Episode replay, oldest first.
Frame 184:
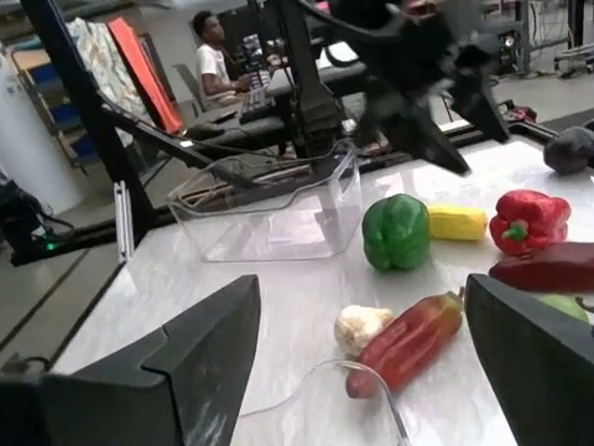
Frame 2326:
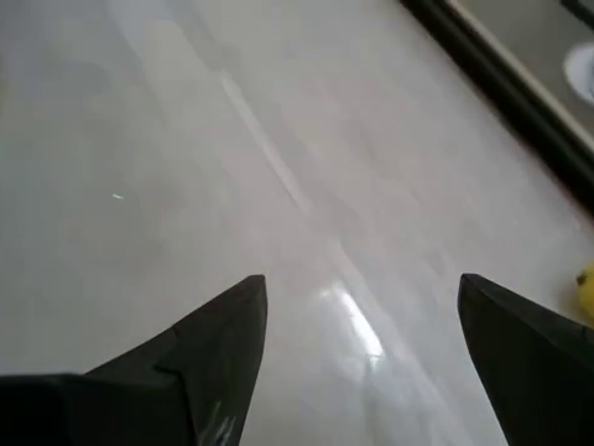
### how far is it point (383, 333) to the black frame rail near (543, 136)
195 millimeters

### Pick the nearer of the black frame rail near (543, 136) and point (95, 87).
the black frame rail near (543, 136)

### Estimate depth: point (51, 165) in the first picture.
4159 millimeters

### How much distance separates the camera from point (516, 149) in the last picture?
289 millimeters

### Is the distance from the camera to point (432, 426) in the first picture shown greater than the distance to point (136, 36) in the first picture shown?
no

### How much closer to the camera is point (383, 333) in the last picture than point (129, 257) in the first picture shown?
464 millimeters

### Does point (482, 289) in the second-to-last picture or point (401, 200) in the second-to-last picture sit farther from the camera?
point (401, 200) in the second-to-last picture

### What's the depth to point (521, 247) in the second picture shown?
257 millimeters

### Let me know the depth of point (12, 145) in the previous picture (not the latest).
3914 millimeters

